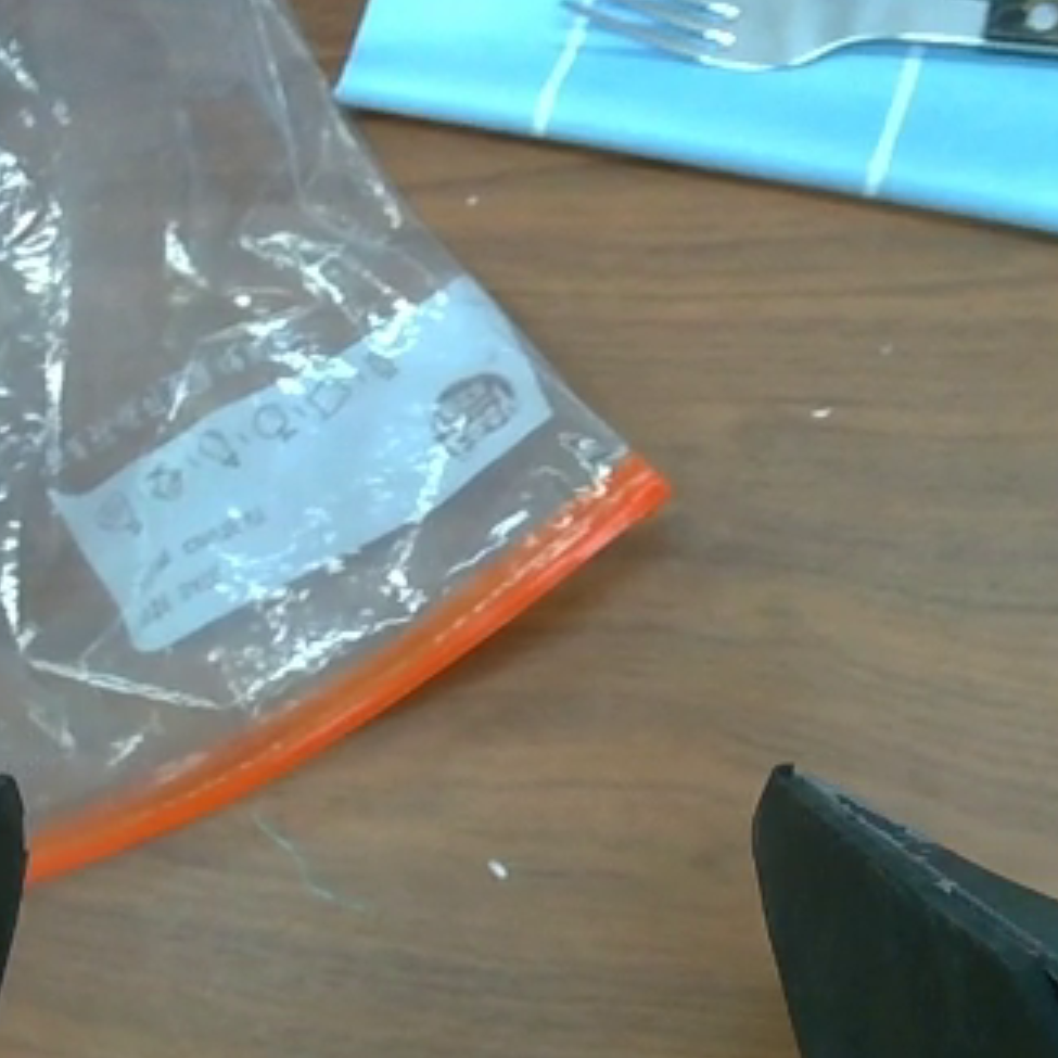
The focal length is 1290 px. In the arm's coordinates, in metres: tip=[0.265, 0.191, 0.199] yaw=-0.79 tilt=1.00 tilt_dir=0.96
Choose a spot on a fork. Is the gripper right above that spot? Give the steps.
Fork: pixel (893, 11)
Spot straight below the gripper: (584, 786)
Error right in the picture ~ 0.080 m
Error up in the picture ~ 0.185 m
Picture right, in the arm's axes = (cos(yaw), sin(yaw)) = (cos(-0.79), sin(-0.79)) = (0.704, -0.710)
Picture up, in the arm's axes = (-sin(yaw), cos(yaw)) = (0.710, 0.704)
Move = error right * picture right + error up * picture up = 0.080 * (0.704, -0.710) + 0.185 * (0.710, 0.704) = (0.188, 0.073) m
New position = tip + move = (0.265, 0.191) + (0.188, 0.073) = (0.453, 0.264) m
Length of the move = sqrt(0.188**2 + 0.073**2) = 0.202 m
Lined up (within 0.02 m)? 0.202 >= 0.02, so no
